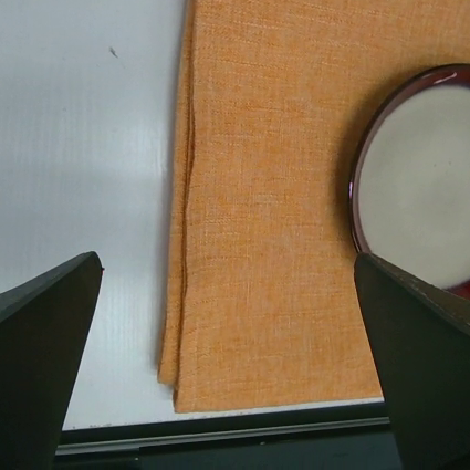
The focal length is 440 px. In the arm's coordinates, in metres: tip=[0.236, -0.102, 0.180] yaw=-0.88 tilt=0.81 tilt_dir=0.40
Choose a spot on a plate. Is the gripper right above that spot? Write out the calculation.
Plate: at (450, 190)
Where the gripper would land: (160, 210)
Offset right in the image ≈ 0.241 m
Offset up in the image ≈ 0.011 m
Image right, in the arm's axes = (cos(yaw), sin(yaw)) = (cos(-0.88), sin(-0.88)) = (0.637, -0.771)
Image up, in the arm's axes = (-sin(yaw), cos(yaw)) = (0.771, 0.637)
Move = offset right × image right + offset up × image up = 0.241 × (0.637, -0.771) + 0.011 × (0.771, 0.637) = (0.162, -0.179) m
Target = tip + move = (0.236, -0.102) + (0.162, -0.179) = (0.398, -0.281) m
Length of the move = √(0.162² + (-0.179)²) = 0.241 m
Lined up (within 0.02 m)? 0.241 ≥ 0.02, so no
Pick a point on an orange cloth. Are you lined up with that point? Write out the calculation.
Orange cloth: at (305, 28)
Where the gripper would land: (160, 210)
Offset right in the image ≈ 0.103 m
Offset up in the image ≈ 0.129 m
Image right, in the arm's axes = (cos(yaw), sin(yaw)) = (cos(-0.88), sin(-0.88)) = (0.637, -0.771)
Image up, in the arm's axes = (-sin(yaw), cos(yaw)) = (0.771, 0.637)
Move = offset right × image right + offset up × image up = 0.103 × (0.637, -0.771) + 0.129 × (0.771, 0.637) = (0.165, 0.003) m
Target = tip + move = (0.236, -0.102) + (0.165, 0.003) = (0.401, -0.099) m
Length of the move = √(0.165² + 0.003²) = 0.165 m
Lined up (within 0.02 m)? 0.165 ≥ 0.02, so no
